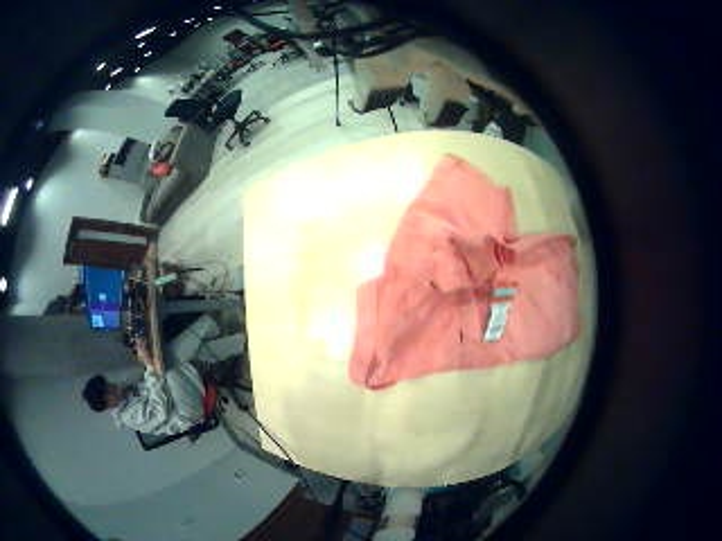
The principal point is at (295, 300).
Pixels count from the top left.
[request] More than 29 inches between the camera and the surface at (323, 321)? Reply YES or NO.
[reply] NO.
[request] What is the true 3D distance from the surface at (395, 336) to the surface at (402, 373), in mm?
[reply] 56 millimetres.
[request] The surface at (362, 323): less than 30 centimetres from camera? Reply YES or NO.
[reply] YES.
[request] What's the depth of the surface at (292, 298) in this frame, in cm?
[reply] 34.2 centimetres.
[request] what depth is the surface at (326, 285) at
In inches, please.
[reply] 11.9 inches.
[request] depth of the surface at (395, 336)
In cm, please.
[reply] 21.7 centimetres.
